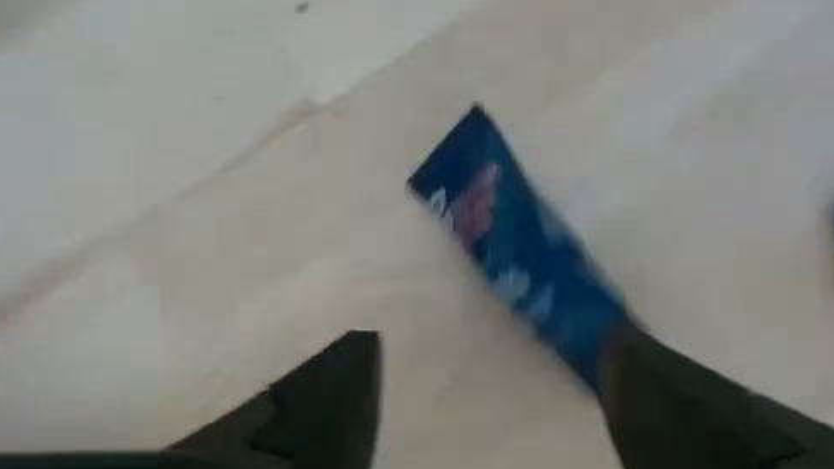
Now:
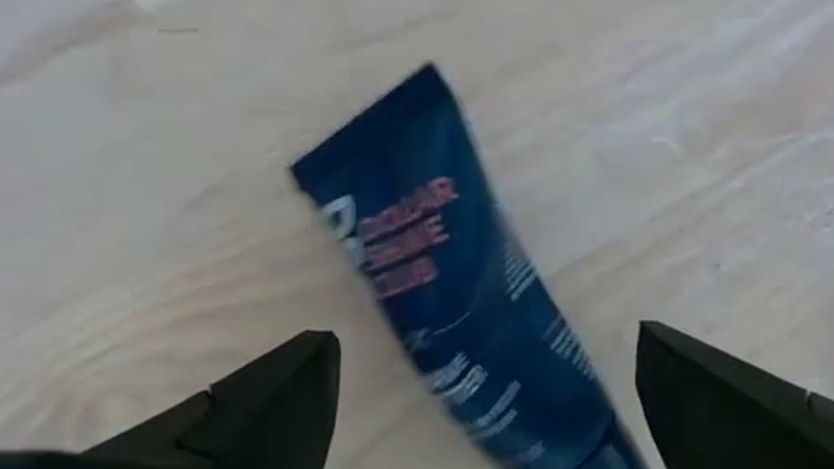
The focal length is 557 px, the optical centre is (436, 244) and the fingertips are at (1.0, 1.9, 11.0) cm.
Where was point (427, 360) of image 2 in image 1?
[494, 271]
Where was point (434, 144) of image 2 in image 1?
[486, 152]
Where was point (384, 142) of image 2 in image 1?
[458, 155]
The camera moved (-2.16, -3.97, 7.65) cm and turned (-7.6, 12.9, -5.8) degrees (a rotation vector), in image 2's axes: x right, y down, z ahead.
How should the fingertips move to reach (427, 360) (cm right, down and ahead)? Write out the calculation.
Match in image 1: (494, 271)
Lens distortion: small
Without the rotation = (494, 271) rotated by (7.6, -12.9, 5.8) degrees = (369, 196)
Parallax in y = 196 - 360 = -164 px
Pixels from centre = 196 - 244 = -48 px
Depth = (focal length * move down - pixels from centre * move ahead) / parallax = (557 * (-3.97) - (-48) * 7.65) / (-164) = (-2211.29 - (-367.2)) / (-164) = -1844.09 / (-164) = 11.2 cm
Right of the camera = (x - centre x) * depth / focal length = (427 - 436) * 11.2 / 557 = -0.2 cm
Down from the camera = (y - centre y) * depth / focal length = (360 - 244) * 11.2 / 557 = 2.3 cm
From the fingertips = (right, down, depth) - fingertips = (-0.2, 2.3, 11.2) - (1.0, 1.9, 11.0) = (-1.2, 0.4, 0.2) cm
Between the fingers? yes
